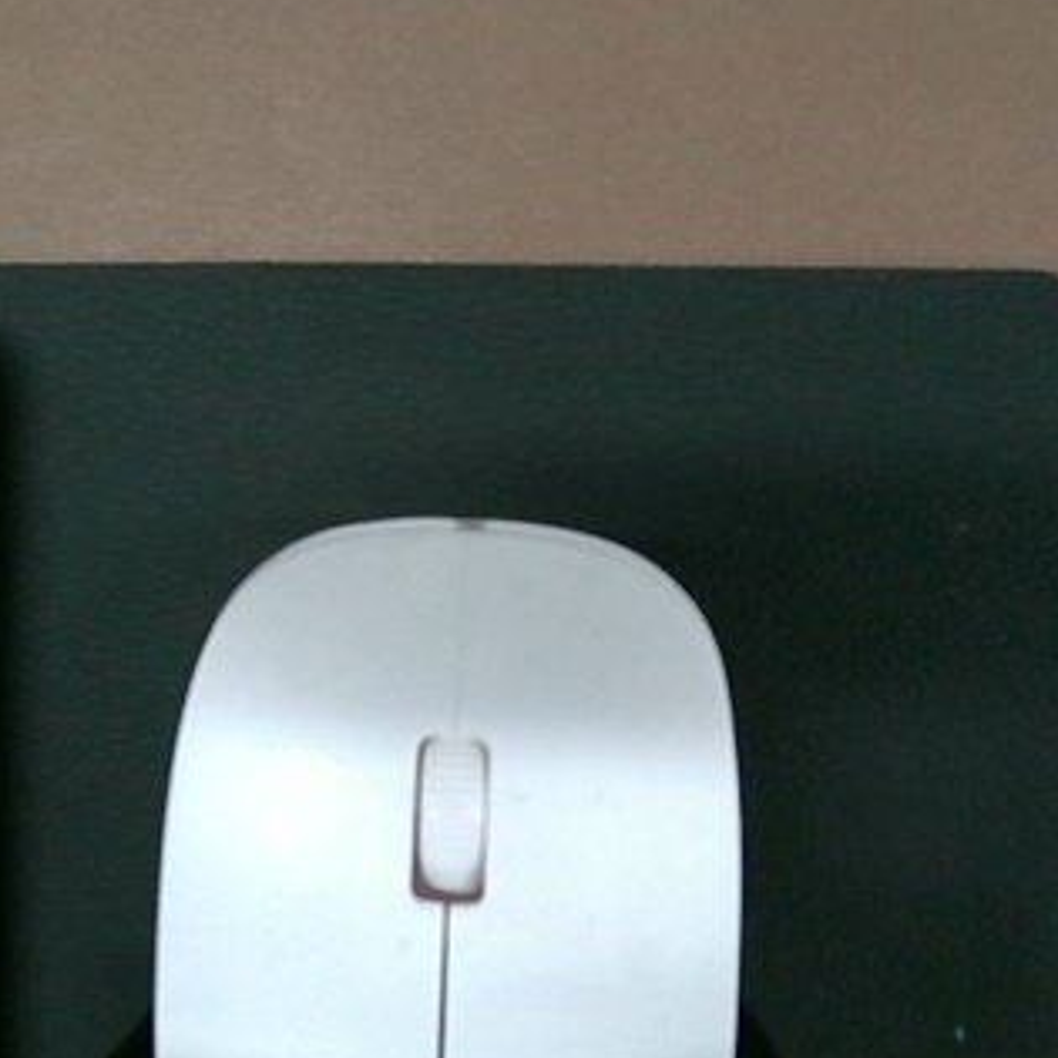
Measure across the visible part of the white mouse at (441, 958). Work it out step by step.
Real span ≈ 5.3 cm
Edge pixels: (159, 958), (737, 958)
Apparent span = 737 - 159 = 578 px
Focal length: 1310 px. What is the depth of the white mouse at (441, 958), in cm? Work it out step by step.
Distance from the camera = focal length * real span / apparent span = 1310 * 5.3 / 578 = 12.0 cm
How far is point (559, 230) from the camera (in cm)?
17.2
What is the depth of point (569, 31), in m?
0.169
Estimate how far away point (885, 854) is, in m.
0.178
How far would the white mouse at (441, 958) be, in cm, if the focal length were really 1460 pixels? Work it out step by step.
Distance from the camera = focal length * real span / apparent span = 1460 * 5.3 / 578 = 13.4 cm
